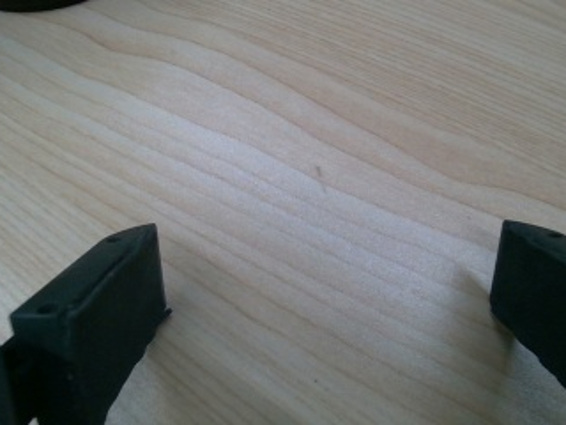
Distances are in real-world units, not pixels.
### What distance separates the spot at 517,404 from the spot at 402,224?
about 53 millimetres

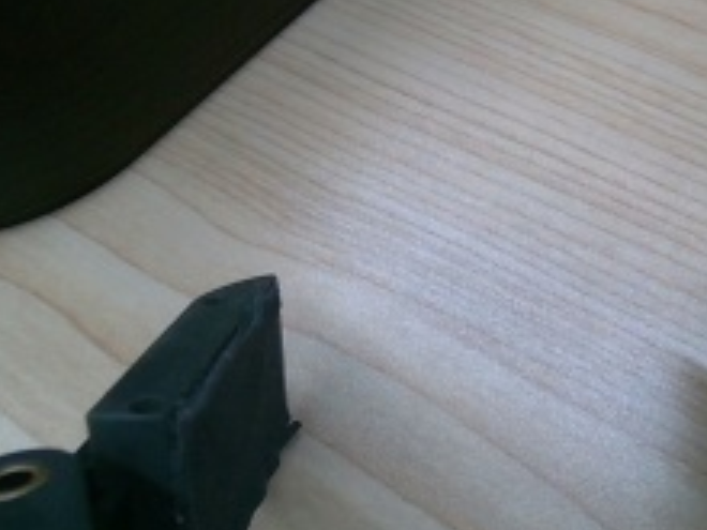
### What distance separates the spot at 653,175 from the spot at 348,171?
about 56 millimetres

